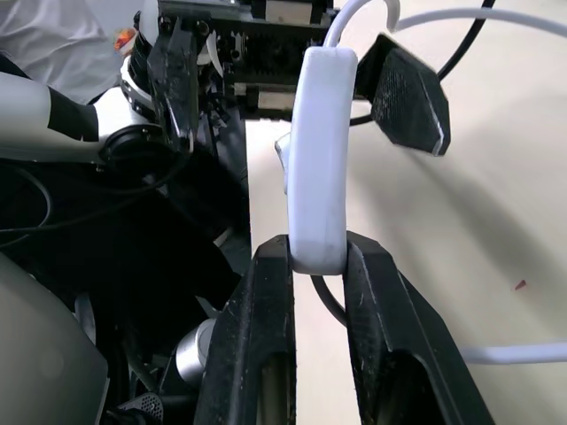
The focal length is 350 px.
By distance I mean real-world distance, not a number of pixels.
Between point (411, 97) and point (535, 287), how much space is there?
128 mm

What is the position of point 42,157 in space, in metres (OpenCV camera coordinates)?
(-0.198, -0.046, 0.290)

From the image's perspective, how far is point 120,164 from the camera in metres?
0.303

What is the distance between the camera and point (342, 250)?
0.271 feet

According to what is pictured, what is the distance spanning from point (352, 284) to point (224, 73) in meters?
0.127

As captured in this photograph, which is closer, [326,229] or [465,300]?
[326,229]

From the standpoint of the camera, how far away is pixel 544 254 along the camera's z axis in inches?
7.14

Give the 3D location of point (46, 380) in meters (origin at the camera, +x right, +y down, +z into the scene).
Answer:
(-0.149, 0.108, 0.222)

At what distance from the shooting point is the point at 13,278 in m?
0.232

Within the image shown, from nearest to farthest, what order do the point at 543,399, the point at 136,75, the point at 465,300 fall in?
1. the point at 543,399
2. the point at 465,300
3. the point at 136,75

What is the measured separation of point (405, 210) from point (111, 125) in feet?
0.795

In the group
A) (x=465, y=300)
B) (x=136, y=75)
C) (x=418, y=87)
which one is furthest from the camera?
(x=136, y=75)

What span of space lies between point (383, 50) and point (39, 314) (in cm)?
26.3

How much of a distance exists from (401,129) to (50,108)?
270 millimetres

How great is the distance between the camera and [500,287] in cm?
18.3

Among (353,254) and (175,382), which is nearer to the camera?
(353,254)

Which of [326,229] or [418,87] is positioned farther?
[418,87]

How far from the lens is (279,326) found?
6.2 cm

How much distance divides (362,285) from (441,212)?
0.179 meters

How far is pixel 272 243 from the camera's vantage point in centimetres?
8.7

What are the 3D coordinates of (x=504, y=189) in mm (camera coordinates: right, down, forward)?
(140, -14, 214)

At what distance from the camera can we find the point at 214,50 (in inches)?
6.34

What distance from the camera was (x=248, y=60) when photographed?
164 mm
